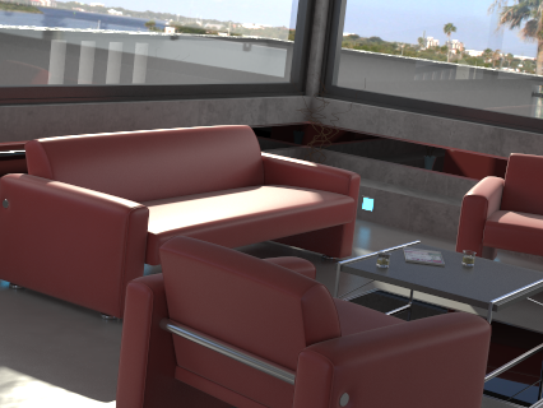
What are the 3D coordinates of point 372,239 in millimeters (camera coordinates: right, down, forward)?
(828, 284, 9264)

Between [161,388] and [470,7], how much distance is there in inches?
238

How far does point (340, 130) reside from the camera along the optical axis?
10489mm

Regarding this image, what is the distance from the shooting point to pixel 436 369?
4463 millimetres

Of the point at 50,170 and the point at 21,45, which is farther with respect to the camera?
the point at 21,45

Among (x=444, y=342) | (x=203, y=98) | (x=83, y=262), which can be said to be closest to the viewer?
(x=444, y=342)

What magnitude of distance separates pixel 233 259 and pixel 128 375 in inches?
31.0

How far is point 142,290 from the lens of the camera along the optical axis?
15.4ft

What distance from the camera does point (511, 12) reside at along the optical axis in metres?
9.65

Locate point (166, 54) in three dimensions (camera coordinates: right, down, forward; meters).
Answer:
(-0.84, -1.19, 8.94)

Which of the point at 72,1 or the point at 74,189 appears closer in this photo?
the point at 74,189

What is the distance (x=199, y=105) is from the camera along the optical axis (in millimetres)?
9188

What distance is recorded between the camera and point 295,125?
10472 mm

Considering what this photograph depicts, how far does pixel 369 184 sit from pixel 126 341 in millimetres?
5578

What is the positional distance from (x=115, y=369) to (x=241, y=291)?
1.51 meters

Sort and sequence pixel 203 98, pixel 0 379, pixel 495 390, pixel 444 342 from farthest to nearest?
pixel 203 98, pixel 495 390, pixel 0 379, pixel 444 342

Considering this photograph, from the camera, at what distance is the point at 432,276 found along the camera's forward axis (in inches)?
253

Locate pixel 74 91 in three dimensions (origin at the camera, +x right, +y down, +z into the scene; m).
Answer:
(-1.41, -0.81, 8.08)

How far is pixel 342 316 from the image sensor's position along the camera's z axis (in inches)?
199

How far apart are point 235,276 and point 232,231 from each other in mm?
2568

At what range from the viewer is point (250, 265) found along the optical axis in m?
4.32

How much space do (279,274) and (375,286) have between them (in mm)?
3611

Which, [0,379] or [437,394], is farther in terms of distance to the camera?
[0,379]
